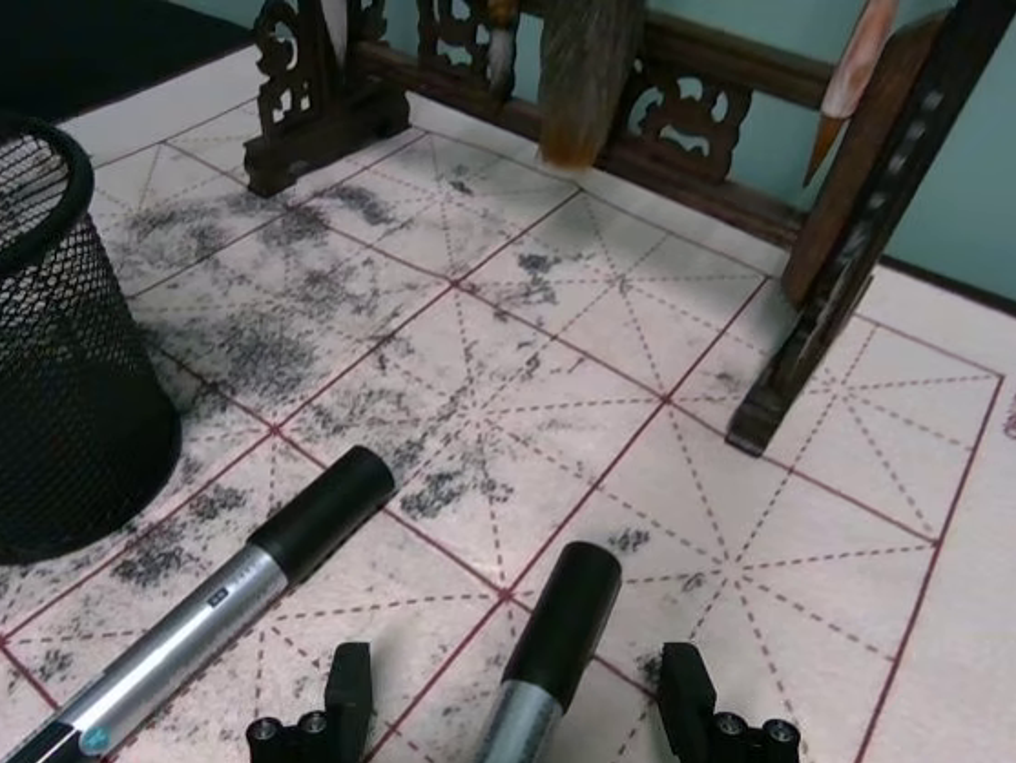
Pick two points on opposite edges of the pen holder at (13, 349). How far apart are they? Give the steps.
Physical span ≈ 12.4 cm
Opposite edges: (41, 123), (41, 561)
Apparent span = 561 - 123 = 438 px
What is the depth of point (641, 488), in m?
0.24
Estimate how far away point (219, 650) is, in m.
0.20
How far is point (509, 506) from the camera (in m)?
0.23
